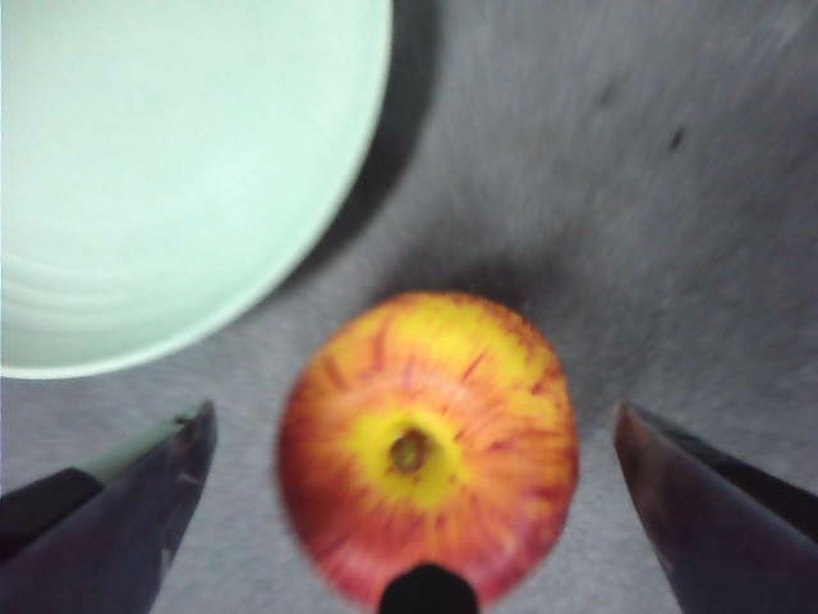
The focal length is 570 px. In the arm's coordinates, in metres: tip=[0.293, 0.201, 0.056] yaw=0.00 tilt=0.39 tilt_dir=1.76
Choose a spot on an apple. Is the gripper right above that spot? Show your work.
Apple: pixel (428, 443)
Going straight down, the gripper lands at: (418, 416)
Error right in the image ≈ 0.003 m
Error up in the image ≈ -0.002 m
Image right, in the arm's axes = (cos(yaw), sin(yaw)) = (cos(0.00), sin(0.00)) = (1.000, 0.000)
Image up, in the arm's axes = (-sin(yaw), cos(yaw)) = (0.000, 1.000)
Move = error right × image right + error up × image up = 0.003 × (1.000, 0.000) + (-0.002) × (0.000, 1.000) = (0.003, -0.002) m
Goal = tip + move = (0.293, 0.201) + (0.003, -0.002) = (0.296, 0.199) m
Distance to move = √(0.003² + (-0.002)²) = 0.004 m
Lined up (within 0.02 m)? 0.004 < 0.02, so yes
